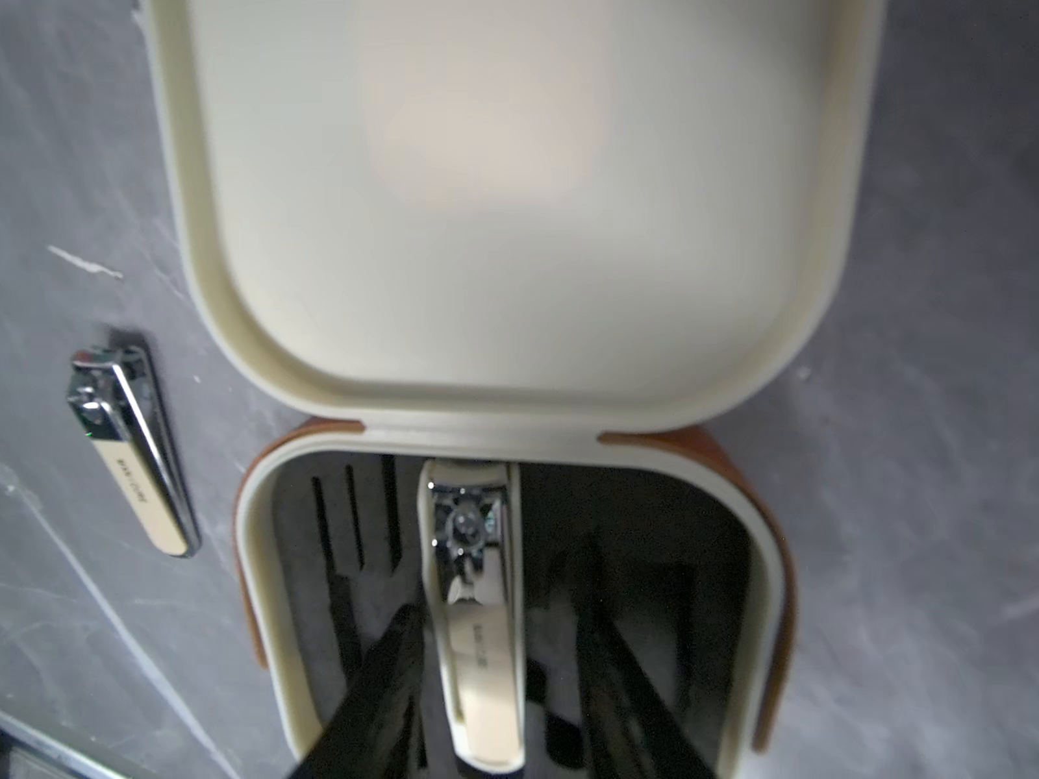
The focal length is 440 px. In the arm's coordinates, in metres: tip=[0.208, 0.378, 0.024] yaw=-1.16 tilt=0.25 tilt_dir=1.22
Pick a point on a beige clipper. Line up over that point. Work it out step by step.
Beige clipper: at (485, 674)
Spot straight below the gripper: (476, 633)
Offset right in the picture ≈ 0.002 m
Offset up in the picture ≈ -0.010 m
Picture right, in the arm's axes = (cos(yaw), sin(yaw)) = (cos(-1.16), sin(-1.16)) = (0.399, -0.917)
Picture up, in the arm's axes = (-sin(yaw), cos(yaw)) = (0.917, 0.399)
Move = offset right × picture right + offset up × picture up = 0.002 × (0.399, -0.917) + (-0.010) × (0.917, 0.399) = (-0.008, -0.006) m
Target = tip + move = (0.208, 0.378) + (-0.008, -0.006) = (0.200, 0.372) m
Distance to move = √((-0.008)² + (-0.006)²) = 0.010 m
Lined up before the move (within 0.02 m)? 0.010 < 0.02, so yes
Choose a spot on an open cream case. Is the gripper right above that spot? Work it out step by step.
Open cream case: at (518, 202)
Spot straight below the gripper: (476, 633)
Offset right in the picture ≈ 0.005 m
Offset up in the picture ≈ 0.083 m
Picture right, in the arm's axes = (cos(yaw), sin(yaw)) = (cos(-1.16), sin(-1.16)) = (0.399, -0.917)
Picture up, in the arm's axes = (-sin(yaw), cos(yaw)) = (0.917, 0.399)
Move = offset right × picture right + offset up × picture up = 0.005 × (0.399, -0.917) + 0.083 × (0.917, 0.399) = (0.078, 0.029) m
Target = tip + move = (0.208, 0.378) + (0.078, 0.029) = (0.286, 0.407) m
Distance to move = √(0.078² + 0.029²) = 0.083 m
Lined up (within 0.02 m)? 0.083 ≥ 0.02, so no
